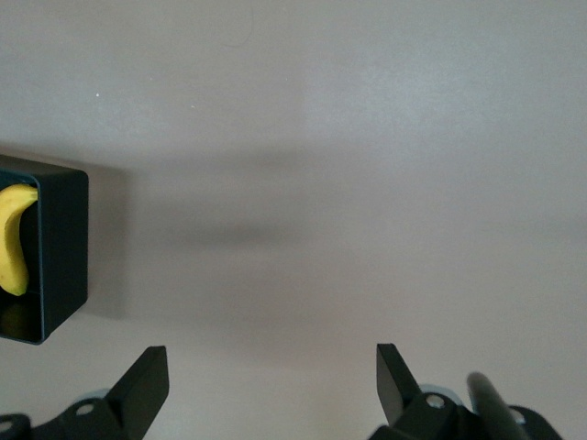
closest to cam between the spot at [79, 343] and the spot at [287, 241]? -> The spot at [287, 241].
The spot at [530, 354] and the spot at [65, 363]: which is further from the camera? -> The spot at [65, 363].
What depth would a depth sensor at the camera report for the spot at [405, 206]? Round it. -> Approx. 0.48m.
What is the Euclidean distance between the spot at [287, 241] and the spot at [79, 343]? Round it. -> Approx. 0.42m.
Please report the distance between the lens and the spot at [340, 239]. Round it. -> Approx. 0.51m.
How far is the spot at [347, 105] from me, looking through this camera? Round it. -> Approx. 0.46m.
Next, the distance between the spot at [530, 354] and the spot at [405, 206]. Round it. -> Approx. 0.29m.
